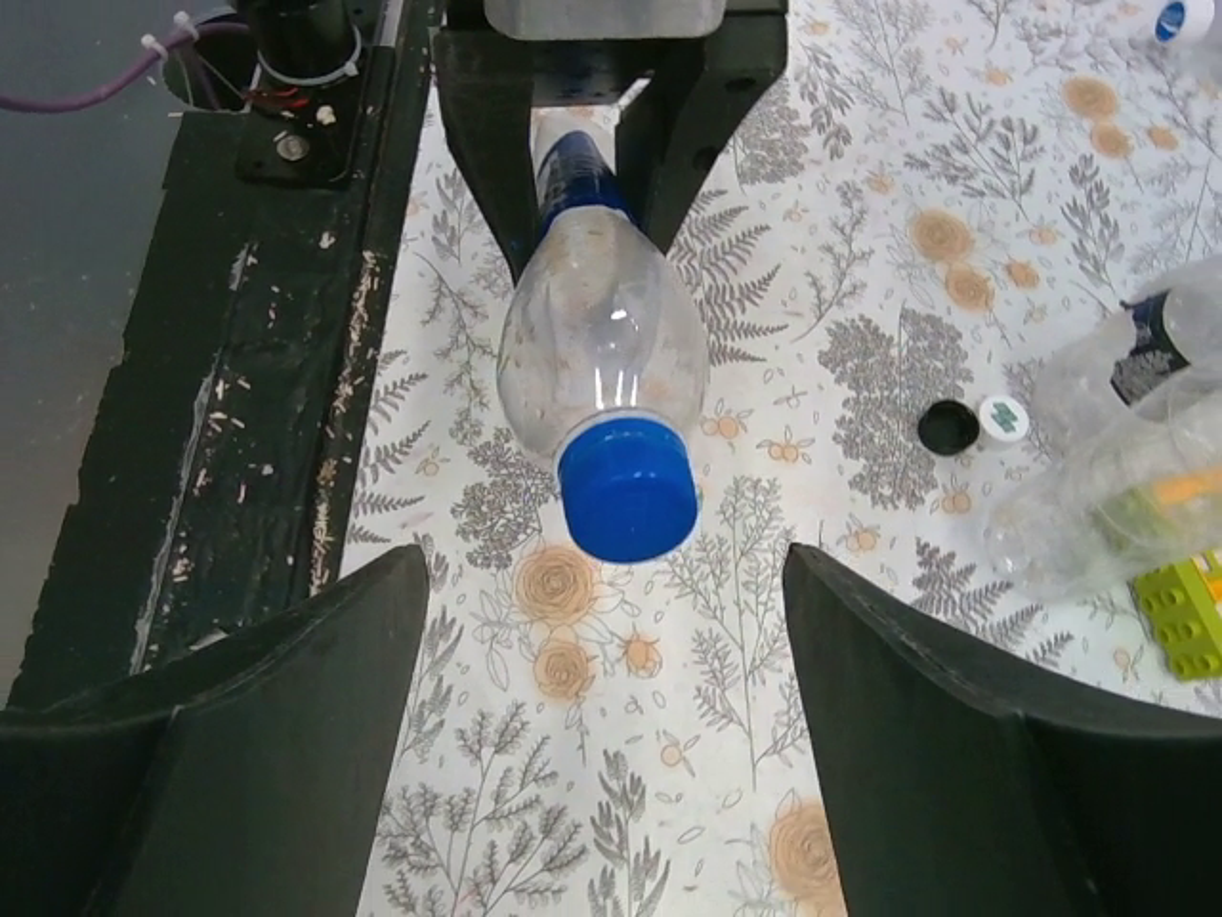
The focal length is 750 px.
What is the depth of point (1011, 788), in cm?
6.6
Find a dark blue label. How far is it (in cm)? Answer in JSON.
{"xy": [575, 172], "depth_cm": 24.3}
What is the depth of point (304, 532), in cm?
38.9
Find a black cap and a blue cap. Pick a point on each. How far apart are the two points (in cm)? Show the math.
Black cap: at (948, 428), depth ≈ 41.8 cm
Blue cap: at (631, 501), depth ≈ 16.0 cm
Difference in the image plane ≈ 18.6 cm
Depth difference = 41.8 - 16.0 = 25.8 cm
Total distance = sqrt(difference in the image plane^2 + depth difference^2) = sqrt(18.6^2 + 25.8^2) = 31.8 cm
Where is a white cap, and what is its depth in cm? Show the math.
Pixel: (1003, 419)
Edges: (980, 421), (1028, 421)
Span in the image = 1028 - 980 = 48 px
Physical span ≈ 2.7 cm
Depth = focal length * physical span / span in the image = 750 * 2.7 / 48 = 42.2 cm
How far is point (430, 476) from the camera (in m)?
0.395
